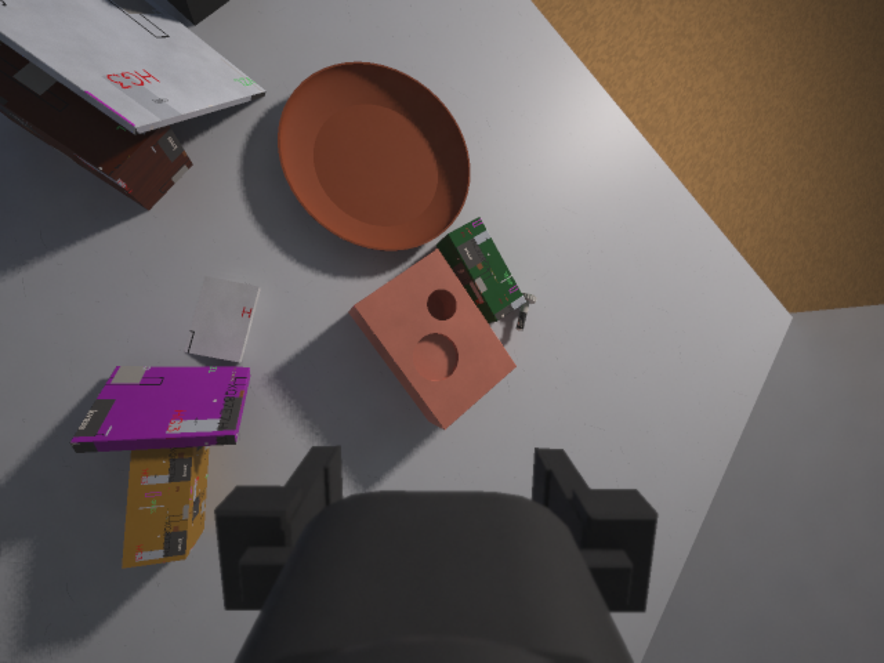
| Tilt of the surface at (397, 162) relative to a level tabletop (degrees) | 0 |
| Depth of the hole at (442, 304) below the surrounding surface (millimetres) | 38 |
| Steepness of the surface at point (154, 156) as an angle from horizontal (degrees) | 90 |
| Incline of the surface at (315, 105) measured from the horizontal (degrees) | 24 |
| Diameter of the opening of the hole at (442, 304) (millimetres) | 33 |
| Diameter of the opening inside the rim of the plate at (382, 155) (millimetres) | 207 |
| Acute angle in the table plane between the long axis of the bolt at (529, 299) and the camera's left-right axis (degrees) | 74 |
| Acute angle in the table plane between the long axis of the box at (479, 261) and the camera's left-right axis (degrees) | 58 |
